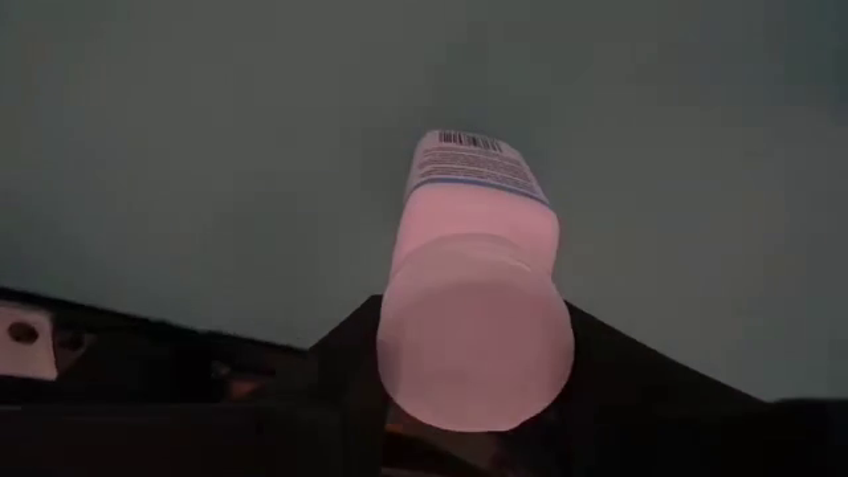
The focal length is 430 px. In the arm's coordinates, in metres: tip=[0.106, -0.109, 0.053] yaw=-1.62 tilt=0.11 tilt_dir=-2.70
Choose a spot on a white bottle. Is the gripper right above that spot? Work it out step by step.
White bottle: pixel (475, 318)
Spot straight below the gripper: (467, 316)
Gap right in the picture: about -0.004 m
Gap up in the picture: about 0.022 m
Picture right, in the arm's axes = (cos(yaw), sin(yaw)) = (cos(-1.62), sin(-1.62)) = (-0.049, -0.999)
Picture up, in the arm's axes = (-sin(yaw), cos(yaw)) = (0.999, -0.049)
Move = gap right * picture right + gap up * picture up = -0.004 * (-0.049, -0.999) + 0.022 * (0.999, -0.049) = (0.022, 0.003) m
Goal = tip + move = (0.106, -0.109) + (0.022, 0.003) = (0.128, -0.106) m
Distance to move = sqrt(0.022^2 + 0.003^2) = 0.022 m
Lined up (within 0.02 m)? 0.022 >= 0.02, so no
